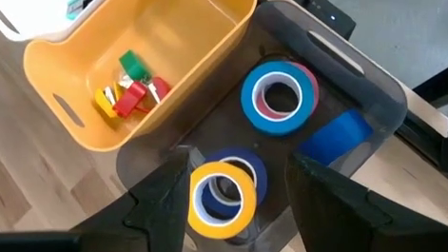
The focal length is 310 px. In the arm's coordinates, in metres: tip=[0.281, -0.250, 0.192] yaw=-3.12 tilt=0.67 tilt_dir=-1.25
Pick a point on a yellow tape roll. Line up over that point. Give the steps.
Yellow tape roll: pixel (222, 198)
Spot straight below the gripper: (271, 183)
Gap right in the picture ≈ -0.042 m
Gap up in the picture ≈ -0.014 m
Picture right, in the arm's axes = (cos(yaw), sin(yaw)) = (cos(-3.12), sin(-3.12)) = (-1.000, -0.022)
Picture up, in the arm's axes = (-sin(yaw), cos(yaw)) = (0.022, -1.000)
Move = gap right × picture right + gap up × picture up = -0.042 × (-1.000, -0.022) + (-0.014) × (0.022, -1.000) = (0.042, 0.015) m
New position = tip + move = (0.281, -0.250) + (0.042, 0.015) = (0.323, -0.235) m
Length of the move = √(0.042² + 0.015²) = 0.045 m
Lined up already (within 0.02 m)? 0.045 ≥ 0.02, so no
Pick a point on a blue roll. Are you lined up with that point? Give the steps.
Blue roll: pixel (336, 133)
Spot straight below the gripper: (271, 183)
Gap right in the picture ≈ 0.054 m
Gap up in the picture ≈ 0.035 m
Picture right, in the arm's axes = (cos(yaw), sin(yaw)) = (cos(-3.12), sin(-3.12)) = (-1.000, -0.022)
Picture up, in the arm's axes = (-sin(yaw), cos(yaw)) = (0.022, -1.000)
Move = gap right × picture right + gap up × picture up = 0.054 × (-1.000, -0.022) + 0.035 × (0.022, -1.000) = (-0.053, -0.036) m
New position = tip + move = (0.281, -0.250) + (-0.053, -0.036) = (0.228, -0.286) m
Length of the move = √((-0.053)² + (-0.036)²) = 0.064 m
Lined up (within 0.02 m)? 0.064 ≥ 0.02, so no
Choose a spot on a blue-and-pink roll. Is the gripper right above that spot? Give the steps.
Blue-and-pink roll: pixel (278, 98)
Spot straight below the gripper: (271, 183)
Gap right in the picture ≈ 0.012 m
Gap up in the picture ≈ 0.080 m
Picture right, in the arm's axes = (cos(yaw), sin(yaw)) = (cos(-3.12), sin(-3.12)) = (-1.000, -0.022)
Picture up, in the arm's axes = (-sin(yaw), cos(yaw)) = (0.022, -1.000)
Move = gap right × picture right + gap up × picture up = 0.012 × (-1.000, -0.022) + 0.080 × (0.022, -1.000) = (-0.010, -0.080) m
New position = tip + move = (0.281, -0.250) + (-0.010, -0.080) = (0.271, -0.330) m
Length of the move = √((-0.010)² + (-0.080)²) = 0.081 m
Lined up (within 0.02 m)? 0.081 ≥ 0.02, so no
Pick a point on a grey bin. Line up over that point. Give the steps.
Grey bin: pixel (379, 95)
Spot straight below the gripper: (271, 183)
Gap right in the picture ≈ 0.089 m
Gap up in the picture ≈ 0.065 m
Picture right, in the arm's axes = (cos(yaw), sin(yaw)) = (cos(-3.12), sin(-3.12)) = (-1.000, -0.022)
Picture up, in the arm's axes = (-sin(yaw), cos(yaw)) = (0.022, -1.000)
Move = gap right × picture right + gap up × picture up = 0.089 × (-1.000, -0.022) + 0.065 × (0.022, -1.000) = (-0.088, -0.067) m
New position = tip + move = (0.281, -0.250) + (-0.088, -0.067) = (0.193, -0.317) m
Length of the move = √((-0.088)² + (-0.067)²) = 0.111 m
Lined up already (within 0.02 m)? 0.111 ≥ 0.02, so no
